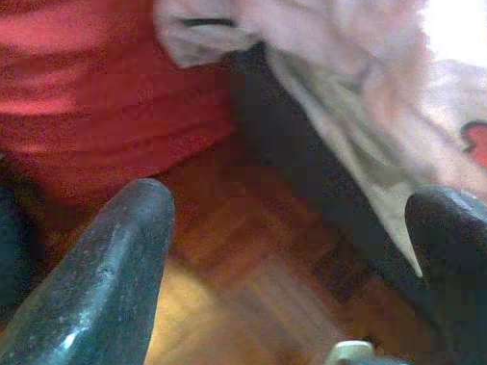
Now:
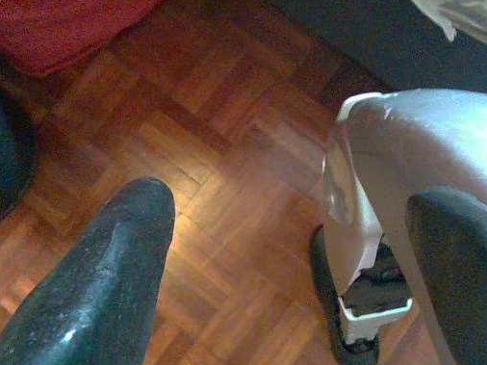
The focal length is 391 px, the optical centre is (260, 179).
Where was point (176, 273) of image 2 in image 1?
out of view
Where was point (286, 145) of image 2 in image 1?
[275, 311]
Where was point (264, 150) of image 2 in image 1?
[253, 313]
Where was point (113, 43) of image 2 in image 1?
hidden
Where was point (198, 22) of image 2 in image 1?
[215, 182]
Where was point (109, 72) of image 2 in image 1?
hidden
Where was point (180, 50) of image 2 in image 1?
[194, 204]
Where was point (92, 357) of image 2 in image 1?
on the gripper
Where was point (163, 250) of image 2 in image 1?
on the gripper
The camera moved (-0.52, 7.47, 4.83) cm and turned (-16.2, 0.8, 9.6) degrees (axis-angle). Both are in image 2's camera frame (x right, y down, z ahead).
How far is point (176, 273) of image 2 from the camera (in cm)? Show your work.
In image 1: out of view, so can't triangulate
Depth by eye ≈ 55.8 cm
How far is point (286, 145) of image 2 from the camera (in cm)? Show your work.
In image 1: (275, 311)
Lens distortion: small
With the camera's turn undone = (275, 311) rotated by (16.2, -0.8, -9.6) degrees = (281, 193)
Parallax in y = 193 − 145 = 48 px
Pixels from centre = 193 − 179 = 14 px
Depth = (focal length × move down − pixels from centre × move ahead) ÷ parallax = (391 × 7.47 − 14 × 4.83) ÷ 48 = (2920.77 − 67.62) ÷ 48 = 2853.15 ÷ 48 = 59.4 cm
